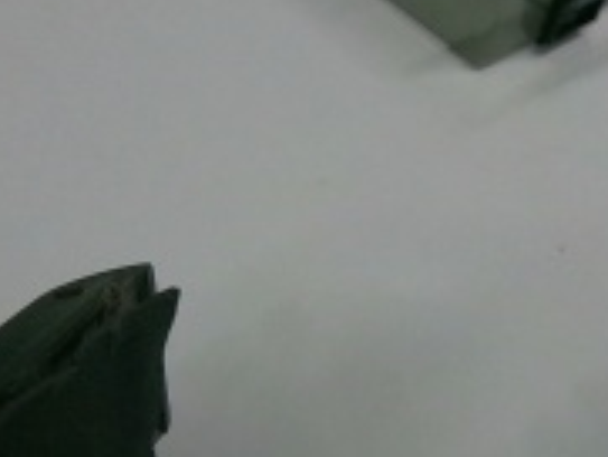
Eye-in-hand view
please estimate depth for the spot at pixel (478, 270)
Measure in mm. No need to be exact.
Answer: approximately 184 millimeters
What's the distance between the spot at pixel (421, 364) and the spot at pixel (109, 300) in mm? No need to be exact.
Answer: approximately 98 millimeters
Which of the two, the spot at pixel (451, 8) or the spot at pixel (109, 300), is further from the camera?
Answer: the spot at pixel (451, 8)
